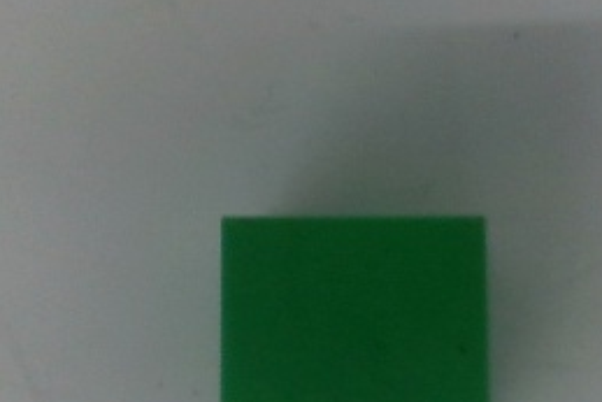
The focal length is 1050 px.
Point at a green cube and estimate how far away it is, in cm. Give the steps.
Position in the image: (354, 291)
Opposite edges: (224, 352), (486, 352)
Size in the image = 486 - 224 = 262 px
Real size ≈ 4.7 cm
Depth = focal length × real size / size in the image = 1050 × 4.7 / 262 = 18.8 cm
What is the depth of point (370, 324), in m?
0.189
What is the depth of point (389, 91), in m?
0.242
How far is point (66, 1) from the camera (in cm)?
24.4
